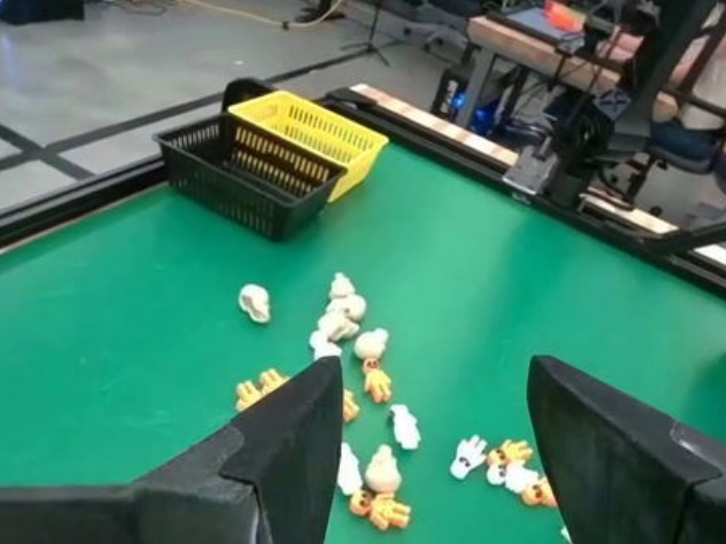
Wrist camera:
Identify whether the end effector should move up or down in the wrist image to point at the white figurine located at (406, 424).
down

